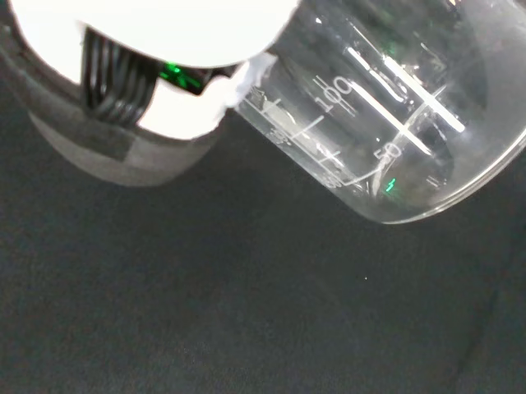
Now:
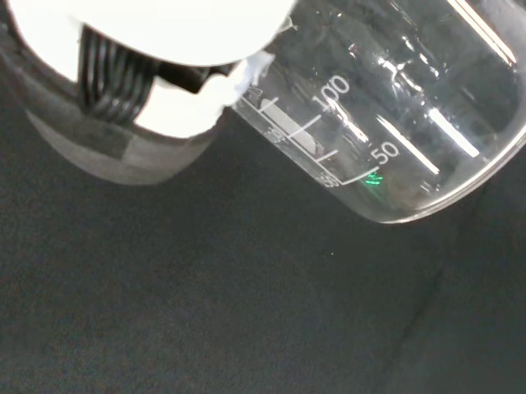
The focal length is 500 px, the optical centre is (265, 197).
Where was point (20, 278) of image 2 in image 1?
[35, 313]
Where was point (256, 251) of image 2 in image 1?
[280, 278]
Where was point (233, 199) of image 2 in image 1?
[250, 223]
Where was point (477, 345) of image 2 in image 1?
out of view
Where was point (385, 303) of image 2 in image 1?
[432, 332]
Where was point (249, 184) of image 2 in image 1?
[267, 206]
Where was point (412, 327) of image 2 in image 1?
[469, 360]
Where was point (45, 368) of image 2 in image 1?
out of view
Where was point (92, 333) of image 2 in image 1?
[109, 371]
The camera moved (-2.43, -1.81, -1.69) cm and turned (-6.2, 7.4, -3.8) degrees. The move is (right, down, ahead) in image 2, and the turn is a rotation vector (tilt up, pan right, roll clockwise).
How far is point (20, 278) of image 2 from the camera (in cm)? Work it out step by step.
Match in image 1: (35, 313)
Lens distortion: small
Corrected for the turn = (35, 313) rotated by (6.2, -7.4, 3.8) degrees = (-49, 245)
Disparity in x = -49 − 20 = -69 px
Pixels from centre = -49 − 265 = -314 px
Depth = (focal length × move right − pixels from centre × move ahead) ÷ disparity = (500 × (-2.43) − (-314) × (-1.69)) ÷ (-69) = (-1215 − 530.66) ÷ (-69) = -1745.66 ÷ (-69) = 25.3 cm
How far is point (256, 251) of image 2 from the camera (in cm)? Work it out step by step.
Match in image 1: (280, 278)
Lens distortion: small
Corrected for the turn = (280, 278) rotated by (6.2, -7.4, 3.8) degrees = (212, 222)
Disparity in x = 212 − 256 = -44 px
Pixels from centre = 212 − 265 = -53 px
Depth = (focal length × move right − pixels from centre × move ahead) ÷ disparity = (500 × (-2.43) − (-53) × (-1.69)) ÷ (-44) = (-1215 − 89.57) ÷ (-44) = -1304.57 ÷ (-44) = 29.6 cm
